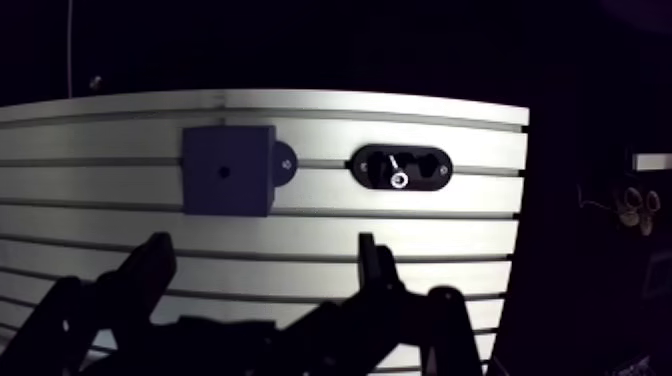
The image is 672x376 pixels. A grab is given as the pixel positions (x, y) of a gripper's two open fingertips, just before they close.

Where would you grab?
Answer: [[400, 199], [410, 140]]

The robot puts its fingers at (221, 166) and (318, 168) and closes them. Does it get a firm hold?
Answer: No

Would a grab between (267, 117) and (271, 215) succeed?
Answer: Yes

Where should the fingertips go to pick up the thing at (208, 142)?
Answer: [[187, 124], [280, 140]]

